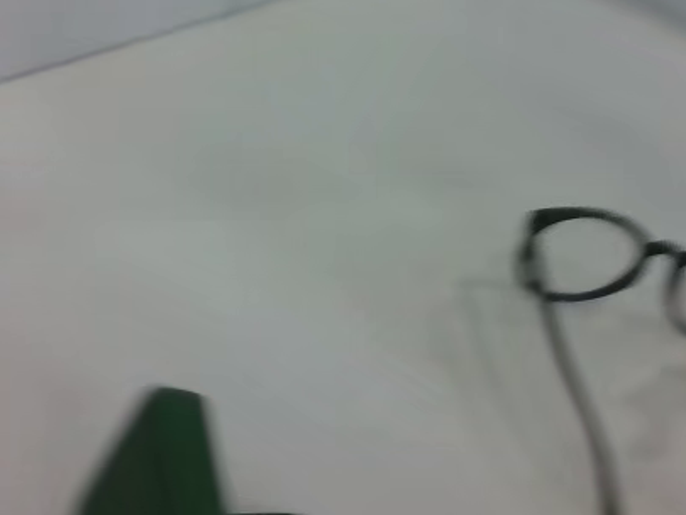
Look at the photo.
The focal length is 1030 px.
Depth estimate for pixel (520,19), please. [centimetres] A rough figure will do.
78 centimetres
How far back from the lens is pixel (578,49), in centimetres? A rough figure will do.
77 centimetres
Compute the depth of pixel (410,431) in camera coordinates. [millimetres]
411 millimetres
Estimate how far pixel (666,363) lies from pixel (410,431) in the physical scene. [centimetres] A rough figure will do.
15 centimetres
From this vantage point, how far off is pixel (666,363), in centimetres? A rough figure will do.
49 centimetres
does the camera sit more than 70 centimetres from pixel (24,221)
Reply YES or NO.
NO
